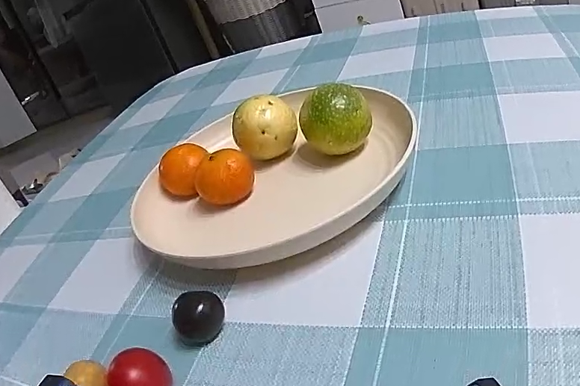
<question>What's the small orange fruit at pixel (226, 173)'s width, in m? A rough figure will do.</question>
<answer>Around 0.04 metres across.</answer>
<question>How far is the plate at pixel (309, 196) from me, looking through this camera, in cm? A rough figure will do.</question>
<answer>Somewhere near 28 centimetres.</answer>
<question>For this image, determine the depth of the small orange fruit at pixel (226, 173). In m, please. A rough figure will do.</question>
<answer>Its depth is about 0.29 metres.</answer>
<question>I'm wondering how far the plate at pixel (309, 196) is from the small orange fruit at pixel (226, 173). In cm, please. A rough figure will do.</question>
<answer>Just about 5 centimetres.</answer>
